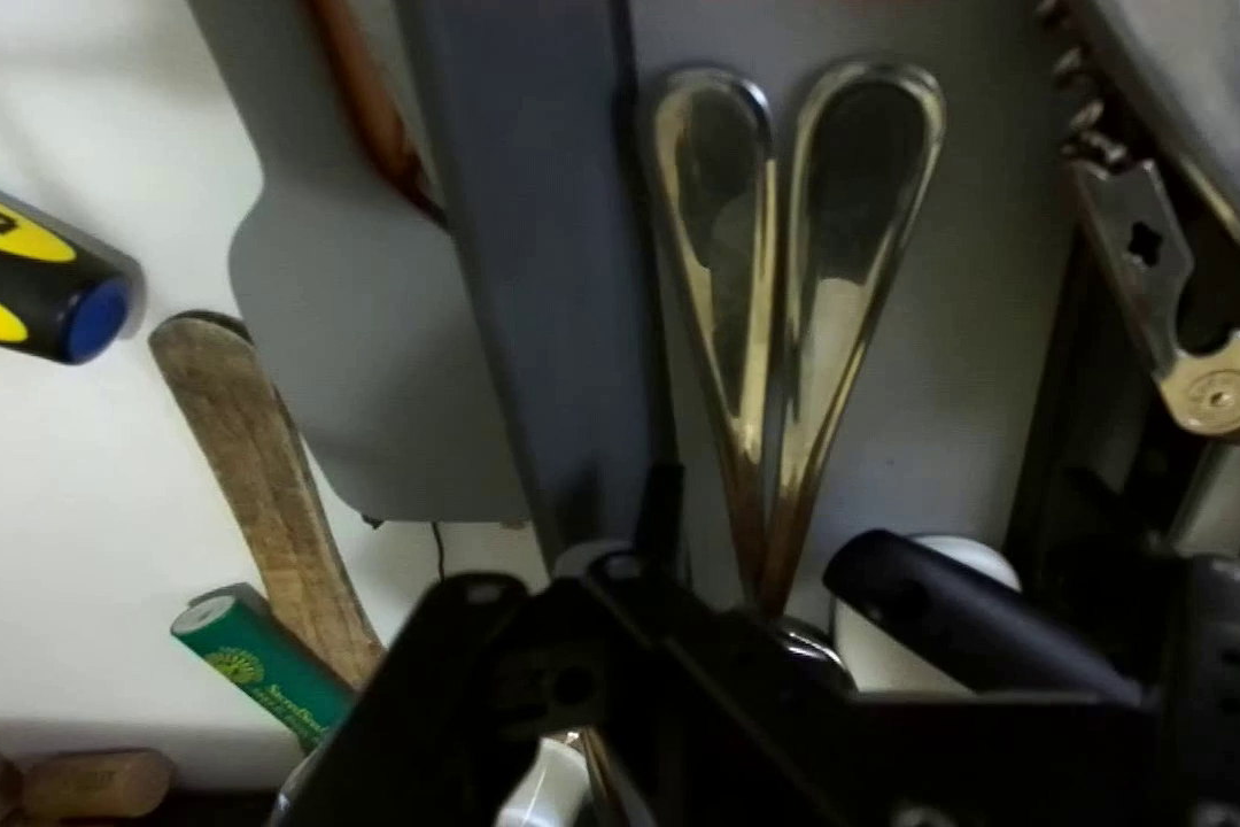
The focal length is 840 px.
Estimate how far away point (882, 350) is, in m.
0.181
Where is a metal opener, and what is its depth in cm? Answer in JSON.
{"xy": [1218, 392], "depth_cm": 15.1}
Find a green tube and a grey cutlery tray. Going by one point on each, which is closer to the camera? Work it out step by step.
Green tube: at (260, 659), depth: about 24.9 cm
Grey cutlery tray: at (518, 231), depth: about 12.9 cm
Compare the depths: 12.9 < 24.9
Answer: grey cutlery tray
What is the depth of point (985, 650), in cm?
19.3
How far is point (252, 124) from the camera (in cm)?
15.0
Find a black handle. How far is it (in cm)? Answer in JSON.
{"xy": [966, 621], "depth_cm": 19.1}
